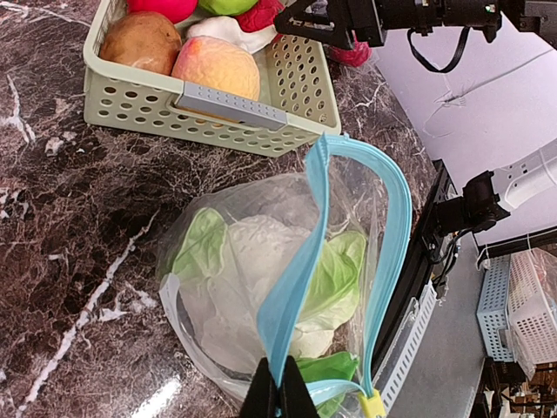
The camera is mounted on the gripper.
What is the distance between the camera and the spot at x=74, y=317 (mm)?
162 mm or so.
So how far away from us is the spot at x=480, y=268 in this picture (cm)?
Estimated at 66.8 cm.
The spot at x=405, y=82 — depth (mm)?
About 615 mm.
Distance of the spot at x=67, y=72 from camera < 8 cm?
No.
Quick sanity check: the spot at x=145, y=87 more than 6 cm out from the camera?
Yes.
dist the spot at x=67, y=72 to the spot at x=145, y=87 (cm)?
They're about 11.9 cm apart.
